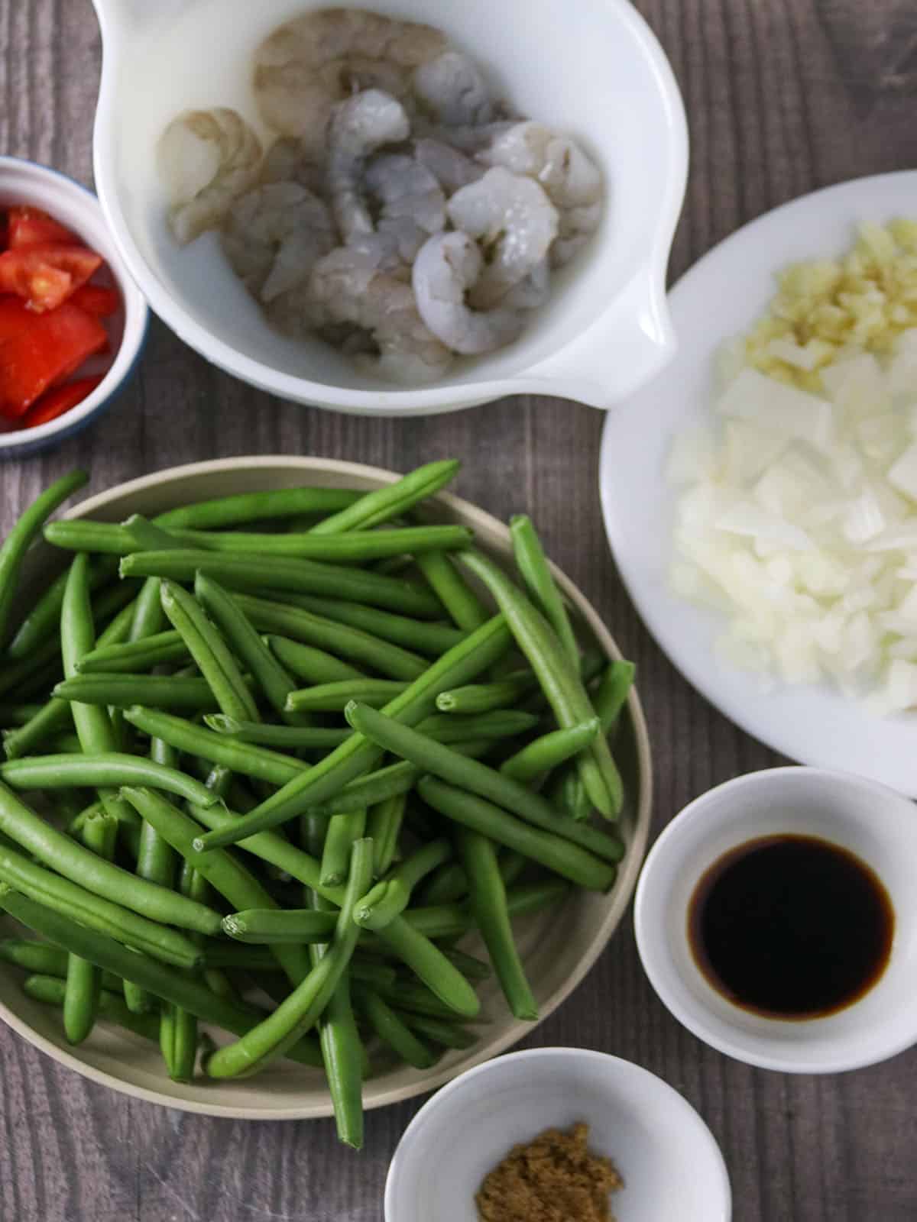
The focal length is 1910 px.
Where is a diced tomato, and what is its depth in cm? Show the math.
Position in the image: (58, 401)
Opposite edges: (20, 425), (101, 378)
Apparent size = sqrt((101 - 20)**2 + (425 - 378)**2) = 94 px
Actual size ~ 3.0 cm
Distance from the camera = focal length * actual size / apparent size = 1910 * 3.0 / 94 = 61.0 cm
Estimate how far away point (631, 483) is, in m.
0.623
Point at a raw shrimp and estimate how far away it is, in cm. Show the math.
Position in the image: (334, 65)
Opposite edges: (256, 97), (439, 30)
Apparent size = sqrt((439 - 256)**2 + (97 - 30)**2) = 195 px
Actual size ~ 6.1 cm
Distance from the camera = focal length * actual size / apparent size = 1910 * 6.1 / 195 = 59.7 cm
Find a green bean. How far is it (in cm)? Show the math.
Position in the image: (283, 577)
Opposite edges: (124, 557), (434, 599)
Apparent size = sqrt((434 - 124)**2 + (599 - 557)**2) = 313 px
Actual size ~ 9.4 cm
Distance from the camera = focal length * actual size / apparent size = 1910 * 9.4 / 313 = 57.4 cm
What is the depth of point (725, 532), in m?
0.617
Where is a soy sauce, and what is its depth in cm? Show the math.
Position in the image: (792, 928)
Opposite edges: (688, 916), (892, 938)
Apparent size = sqrt((892 - 688)**2 + (938 - 916)**2) = 205 px
Actual size ~ 6.4 cm
Distance from the camera = focal length * actual size / apparent size = 1910 * 6.4 / 205 = 59.6 cm
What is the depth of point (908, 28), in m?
0.644
